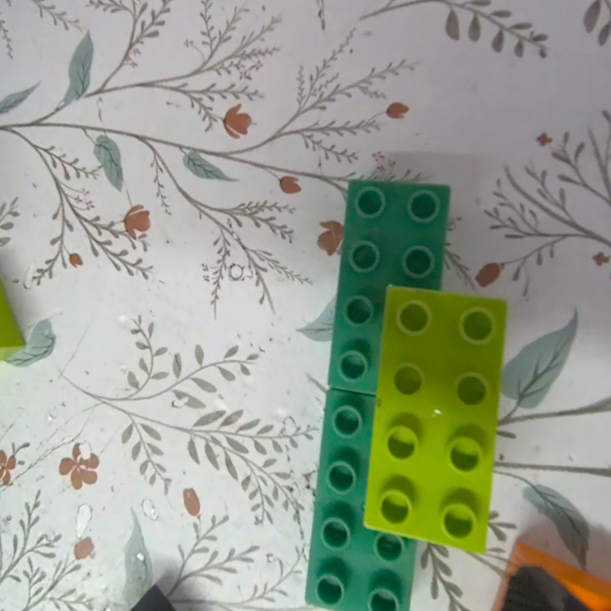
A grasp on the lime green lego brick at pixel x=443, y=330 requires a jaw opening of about 3.1 centimeters.
